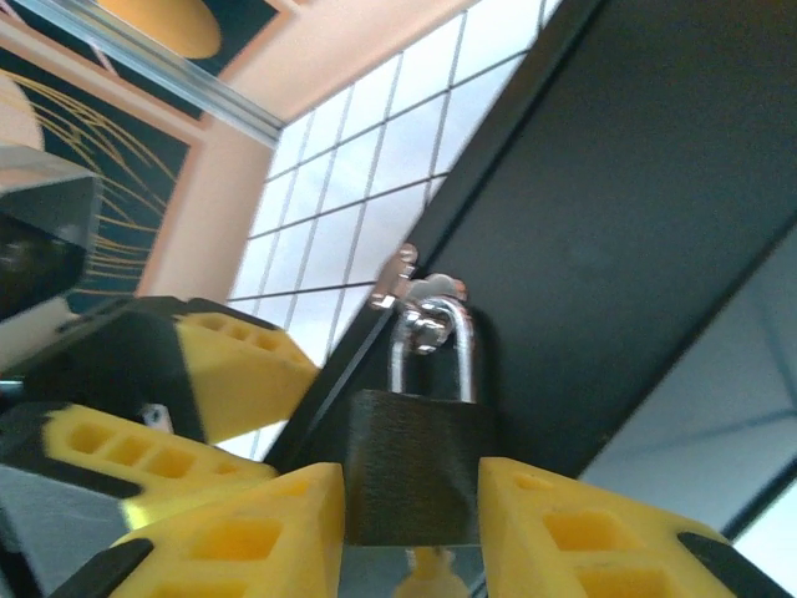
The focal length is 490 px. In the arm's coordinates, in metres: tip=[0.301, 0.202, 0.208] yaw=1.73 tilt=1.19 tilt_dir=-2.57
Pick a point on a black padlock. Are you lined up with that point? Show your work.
Black padlock: pixel (414, 464)
Spot straight below the gripper: (408, 485)
Offset right in the image ≈ 0.000 m
Offset up in the image ≈ 0.005 m
Image right, in the arm's axes = (cos(yaw), sin(yaw)) = (cos(1.73), sin(1.73)) = (-0.159, 0.987)
Image up, in the arm's axes = (-sin(yaw), cos(yaw)) = (-0.987, -0.159)
Move = offset right · image right + offset up · image up = 0.000 · (-0.159, 0.987) + 0.005 · (-0.987, -0.159) = (-0.005, -0.001) m
New position = tip + move = (0.301, 0.202) + (-0.005, -0.001) = (0.296, 0.201) m
Distance to move = √((-0.005)² + (-0.001)²) = 0.005 m
Lined up (within 0.02 m)? 0.005 < 0.02, so yes
